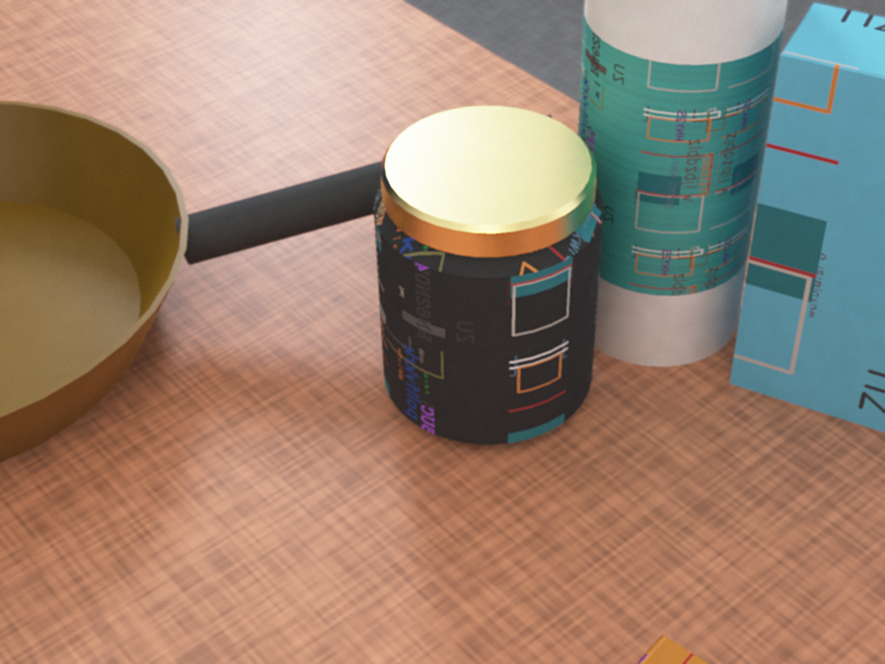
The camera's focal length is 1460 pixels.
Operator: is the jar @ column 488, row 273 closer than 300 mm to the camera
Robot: no
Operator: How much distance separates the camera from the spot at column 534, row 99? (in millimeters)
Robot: about 791 mm
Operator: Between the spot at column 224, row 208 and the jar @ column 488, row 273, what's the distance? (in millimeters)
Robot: about 161 mm
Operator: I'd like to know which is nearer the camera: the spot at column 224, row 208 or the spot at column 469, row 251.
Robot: the spot at column 469, row 251
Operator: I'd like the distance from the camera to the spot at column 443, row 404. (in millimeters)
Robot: about 581 mm
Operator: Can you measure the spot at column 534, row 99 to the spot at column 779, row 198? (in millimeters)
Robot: about 262 mm
